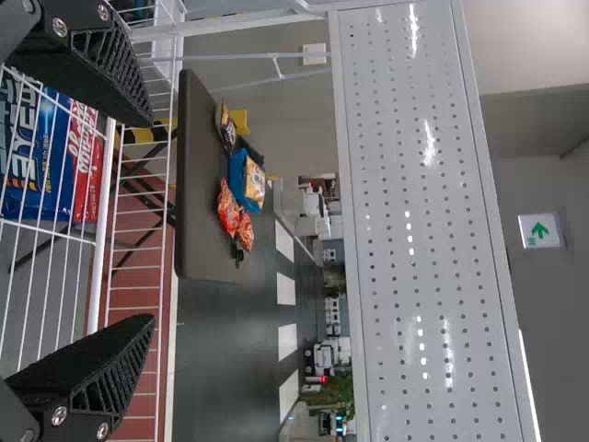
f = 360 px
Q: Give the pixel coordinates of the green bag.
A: I can't answer that: there isn't a green bag in the photo.
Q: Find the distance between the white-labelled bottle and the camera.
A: I can't spot any white-labelled bottle.
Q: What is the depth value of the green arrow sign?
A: 2.24 meters
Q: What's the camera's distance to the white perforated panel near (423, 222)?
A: 0.44 meters
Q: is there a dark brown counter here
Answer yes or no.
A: Yes
